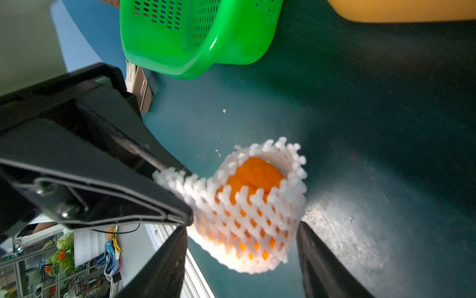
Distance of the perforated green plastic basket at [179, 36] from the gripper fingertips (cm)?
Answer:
32.7 cm
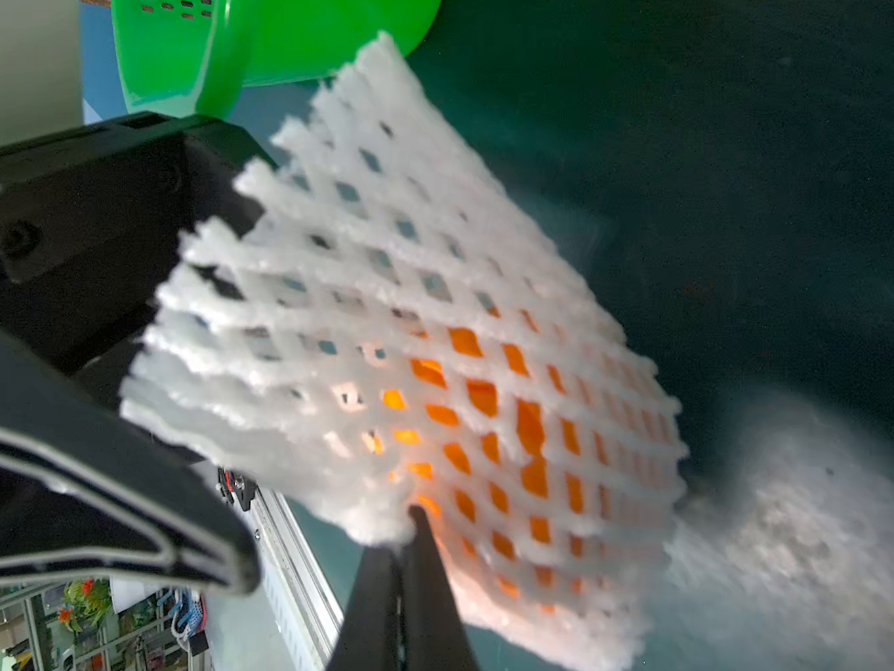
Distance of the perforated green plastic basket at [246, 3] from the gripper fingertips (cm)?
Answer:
13.9 cm
